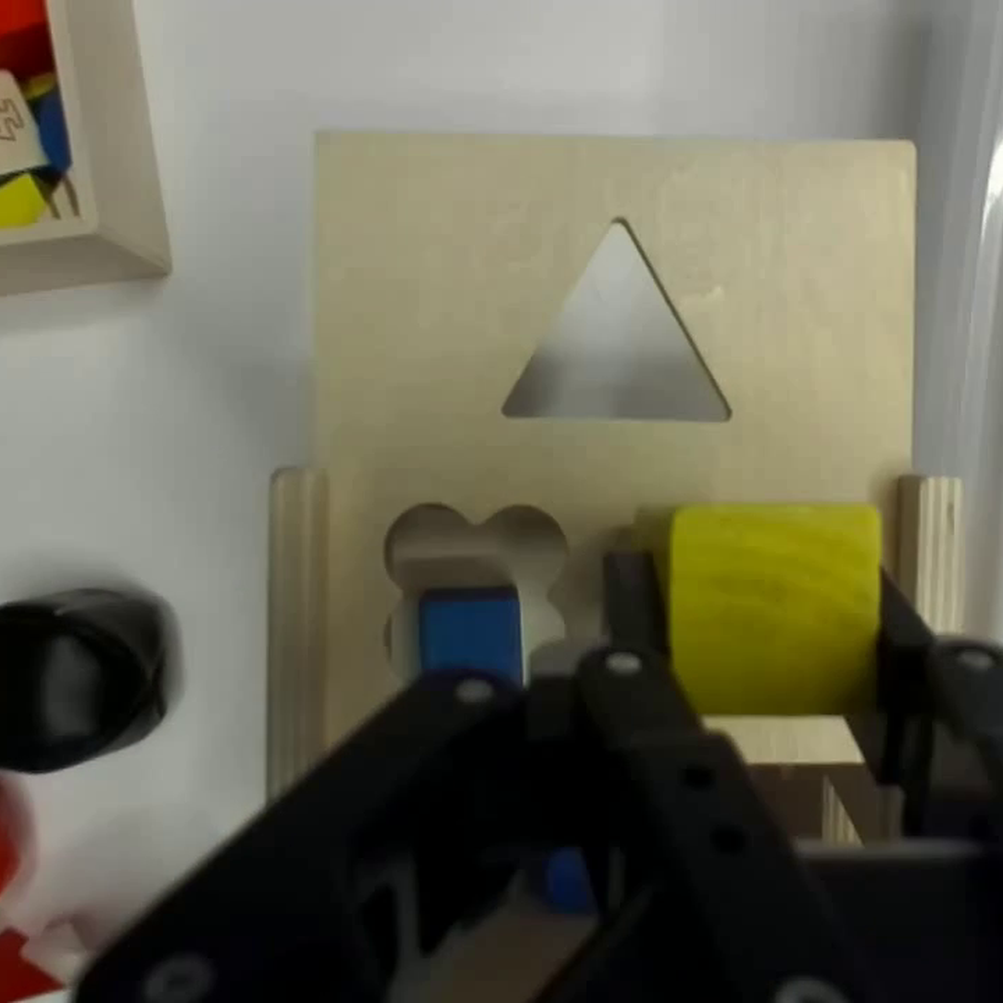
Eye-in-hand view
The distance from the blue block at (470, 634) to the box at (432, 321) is 12 cm.
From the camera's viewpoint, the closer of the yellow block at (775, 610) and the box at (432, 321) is the yellow block.
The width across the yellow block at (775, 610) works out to 3 cm.
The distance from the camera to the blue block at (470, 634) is 30 cm.
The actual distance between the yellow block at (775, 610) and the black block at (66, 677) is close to 23 cm.
